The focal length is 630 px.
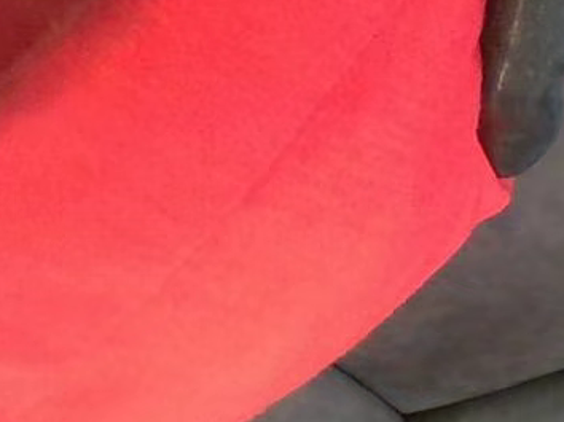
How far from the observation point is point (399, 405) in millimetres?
773

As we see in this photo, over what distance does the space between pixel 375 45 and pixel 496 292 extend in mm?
552

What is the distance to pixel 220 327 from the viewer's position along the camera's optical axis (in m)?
0.068

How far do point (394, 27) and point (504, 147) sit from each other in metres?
0.026

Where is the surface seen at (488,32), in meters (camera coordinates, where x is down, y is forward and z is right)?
(-0.017, 0.057, 0.020)

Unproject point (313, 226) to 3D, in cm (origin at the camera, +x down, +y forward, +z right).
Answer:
(0.2, 6.3, 0.3)

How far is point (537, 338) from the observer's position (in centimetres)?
64.5

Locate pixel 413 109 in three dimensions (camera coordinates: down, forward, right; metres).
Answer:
(-0.010, 0.059, 0.013)

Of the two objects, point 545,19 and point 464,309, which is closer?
point 545,19

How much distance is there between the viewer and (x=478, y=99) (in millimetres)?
64

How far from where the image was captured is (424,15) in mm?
54

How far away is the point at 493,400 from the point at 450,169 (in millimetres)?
764

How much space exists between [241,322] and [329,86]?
0.027m

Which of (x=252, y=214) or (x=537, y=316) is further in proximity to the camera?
(x=537, y=316)

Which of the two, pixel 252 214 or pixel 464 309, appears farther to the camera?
pixel 464 309

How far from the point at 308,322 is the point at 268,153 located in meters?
0.023

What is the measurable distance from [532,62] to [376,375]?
0.669 metres

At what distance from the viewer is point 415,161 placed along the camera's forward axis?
0.207ft

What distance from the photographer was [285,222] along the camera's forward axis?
62mm

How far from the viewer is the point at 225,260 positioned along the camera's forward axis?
6.2 cm

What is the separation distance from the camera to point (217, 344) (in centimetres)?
6.9
